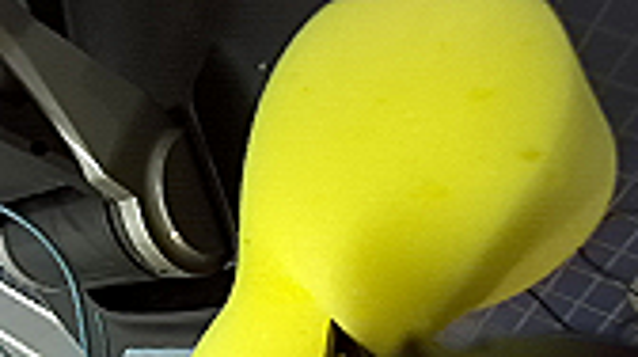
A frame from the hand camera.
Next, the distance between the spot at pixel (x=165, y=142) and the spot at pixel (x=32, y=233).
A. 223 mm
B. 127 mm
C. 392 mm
B.
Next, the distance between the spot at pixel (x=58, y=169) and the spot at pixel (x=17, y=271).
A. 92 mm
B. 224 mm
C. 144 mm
C.
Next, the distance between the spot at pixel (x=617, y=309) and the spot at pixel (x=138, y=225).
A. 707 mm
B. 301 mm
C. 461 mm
A.
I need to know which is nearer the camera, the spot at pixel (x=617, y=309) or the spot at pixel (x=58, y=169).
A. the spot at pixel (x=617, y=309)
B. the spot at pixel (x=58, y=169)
B.
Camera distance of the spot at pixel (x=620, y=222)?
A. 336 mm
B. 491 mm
B.
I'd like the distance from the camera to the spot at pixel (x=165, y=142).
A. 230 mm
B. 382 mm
A.
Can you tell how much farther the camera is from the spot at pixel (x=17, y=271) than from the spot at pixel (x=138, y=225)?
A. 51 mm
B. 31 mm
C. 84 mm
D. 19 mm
A.
